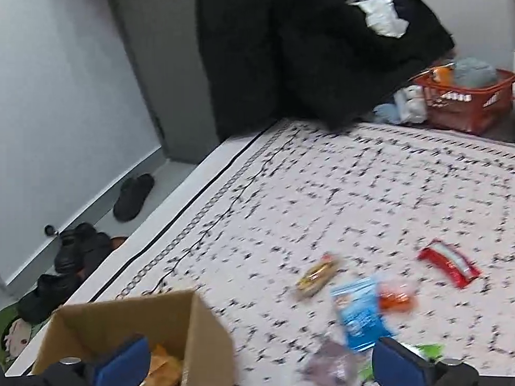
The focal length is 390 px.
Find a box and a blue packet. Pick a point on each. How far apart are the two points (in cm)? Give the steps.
Box: pixel (174, 320), depth: about 32.3 cm
Blue packet: pixel (354, 301), depth: about 33.7 cm
Gap across the image: about 15.7 cm
Depth gap = 33.7 - 32.3 = 1.4 cm
Total distance = sqrt(gap across the image^2 + depth gap^2) = sqrt(15.7^2 + 1.4^2) = 15.8 cm
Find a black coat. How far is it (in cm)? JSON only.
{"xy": [285, 46], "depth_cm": 53.0}
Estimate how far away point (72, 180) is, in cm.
134.2
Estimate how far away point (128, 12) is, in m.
1.247
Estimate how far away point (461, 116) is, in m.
0.526
